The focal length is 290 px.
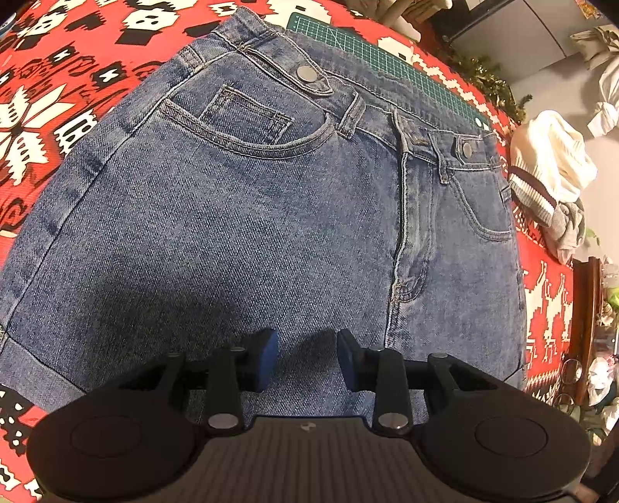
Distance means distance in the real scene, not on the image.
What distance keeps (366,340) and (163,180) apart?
0.163 meters

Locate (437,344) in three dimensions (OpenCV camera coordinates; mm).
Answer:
(107, 62, 218)

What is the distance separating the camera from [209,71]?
157 millimetres

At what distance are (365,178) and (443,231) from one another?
0.088 m

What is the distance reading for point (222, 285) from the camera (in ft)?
0.516

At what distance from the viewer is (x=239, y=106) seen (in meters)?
0.166

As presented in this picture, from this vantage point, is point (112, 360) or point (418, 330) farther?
point (418, 330)

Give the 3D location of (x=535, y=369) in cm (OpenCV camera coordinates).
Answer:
(34.5, 15.1, 31.8)

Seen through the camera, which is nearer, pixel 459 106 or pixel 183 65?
pixel 183 65

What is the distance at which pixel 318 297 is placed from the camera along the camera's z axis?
0.179m

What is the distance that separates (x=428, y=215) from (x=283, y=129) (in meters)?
0.131

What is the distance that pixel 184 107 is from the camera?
0.153 m

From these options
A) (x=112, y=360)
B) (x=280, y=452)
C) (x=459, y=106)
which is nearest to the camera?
(x=280, y=452)

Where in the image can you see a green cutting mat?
[391, 58]

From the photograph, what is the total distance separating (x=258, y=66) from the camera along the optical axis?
171 mm

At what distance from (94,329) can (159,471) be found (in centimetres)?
12.8

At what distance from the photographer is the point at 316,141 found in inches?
7.07

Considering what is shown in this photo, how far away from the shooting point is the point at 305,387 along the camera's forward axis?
172 millimetres
